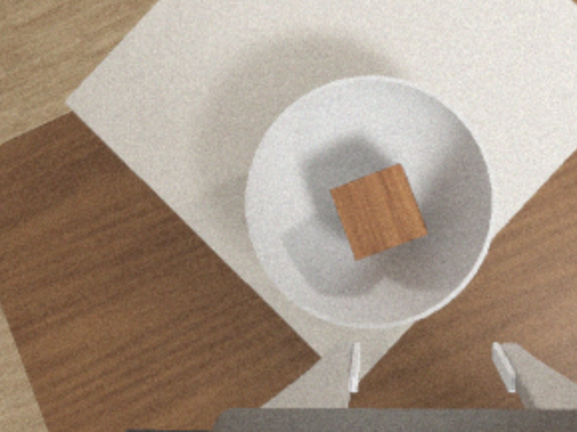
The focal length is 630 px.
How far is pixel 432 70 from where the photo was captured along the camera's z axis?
1.609ft

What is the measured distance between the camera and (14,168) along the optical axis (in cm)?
57.5

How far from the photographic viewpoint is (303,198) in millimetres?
501

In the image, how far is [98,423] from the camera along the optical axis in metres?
0.56

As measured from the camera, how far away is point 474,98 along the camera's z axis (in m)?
0.48

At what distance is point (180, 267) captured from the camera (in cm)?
54.1

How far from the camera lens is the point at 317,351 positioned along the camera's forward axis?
0.51 metres

